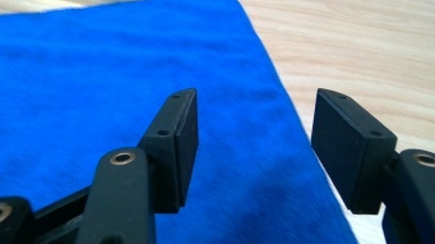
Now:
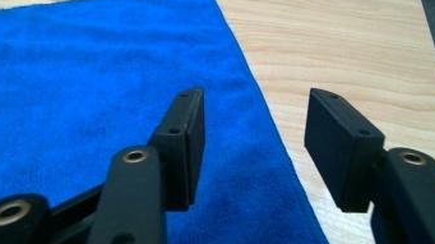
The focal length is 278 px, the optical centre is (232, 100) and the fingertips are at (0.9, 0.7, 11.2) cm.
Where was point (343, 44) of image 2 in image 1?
[372, 56]
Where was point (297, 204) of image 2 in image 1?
[334, 218]
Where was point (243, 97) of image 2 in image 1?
[274, 108]
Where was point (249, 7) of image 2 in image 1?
[276, 15]
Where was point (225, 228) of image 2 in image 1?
[262, 239]
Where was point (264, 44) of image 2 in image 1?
[293, 54]
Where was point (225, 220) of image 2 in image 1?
[262, 231]
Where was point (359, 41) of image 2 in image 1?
[388, 53]
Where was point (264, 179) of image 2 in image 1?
[299, 191]
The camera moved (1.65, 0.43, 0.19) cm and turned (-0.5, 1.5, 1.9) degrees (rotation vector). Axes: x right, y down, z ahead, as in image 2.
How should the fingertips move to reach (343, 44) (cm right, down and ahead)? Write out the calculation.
In image 1: (372, 56)
Lens distortion: small
With the camera's turn undone = (372, 56) rotated by (0.5, -1.5, -1.9) degrees = (362, 50)
Shift in x = 362 - 343 = 19 px
Pixels from centre = 362 - 232 = 130 px
Depth = (focal length · move right - pixels from centre · move ahead) / shift = (278 · 1.65 - 130 · 0.19) / 19 = (458.7 - 24.7) / 19 = 434 / 19 = 22.8 cm
Right of the camera = (x - centre x) · depth / focal length = (343 - 232) · 22.8 / 278 = 9.1 cm
Down from the camera = (y - centre y) · depth / focal length = (44 - 100) · 22.8 / 278 = -4.6 cm
From the fingertips = (right, down, depth) - fingertips = (9.1, -4.6, 22.8) - (0.9, 0.7, 11.2) = (8.2, -5.3, 11.6) cm
Would closing now pinch that exact spot? no
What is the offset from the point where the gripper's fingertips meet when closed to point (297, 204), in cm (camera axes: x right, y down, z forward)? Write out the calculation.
In image 1: (334, 218)
Lens distortion: small
With the camera's turn undone = (334, 218) rotated by (0.5, -1.5, -1.9) degrees = (329, 211)
Shift in x = 329 - 297 = 32 px
Pixels from centre = 329 - 232 = 97 px
Depth = (focal length · move right - pixels from centre · move ahead) / shift = (278 · 1.65 - 97 · 0.19) / 32 = (458.7 - 18.43) / 32 = 440.27 / 32 = 13.8 cm
Right of the camera = (x - centre x) · depth / focal length = (297 - 232) · 13.8 / 278 = 3.2 cm
Down from the camera = (y - centre y) · depth / focal length = (204 - 100) · 13.8 / 278 = 5.2 cm
From the fingertips = (right, down, depth) - fingertips = (3.2, 5.2, 13.8) - (0.9, 0.7, 11.2) = (2.3, 4.5, 2.6) cm
Would closing now pinch that exact spot? no
